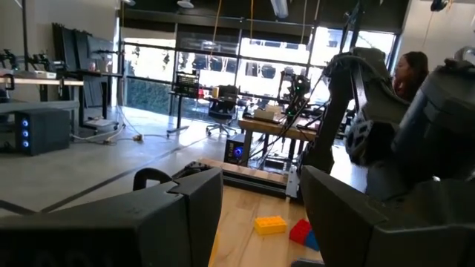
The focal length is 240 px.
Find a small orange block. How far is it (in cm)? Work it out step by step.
Position in the image: (269, 225)
Edge pixels: (254, 226), (285, 224)
Span in pixels = √((285 - 254)² + (226 - 224)²) = 31 px
Real span ≈ 6.7 cm
Depth = focal length × real span / span in pixels = 240 × 6.7 / 31 = 51.9 cm
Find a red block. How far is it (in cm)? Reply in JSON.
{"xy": [300, 230], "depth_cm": 49.8}
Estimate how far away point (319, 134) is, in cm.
56.8
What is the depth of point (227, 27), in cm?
444.9
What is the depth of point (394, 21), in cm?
406.7
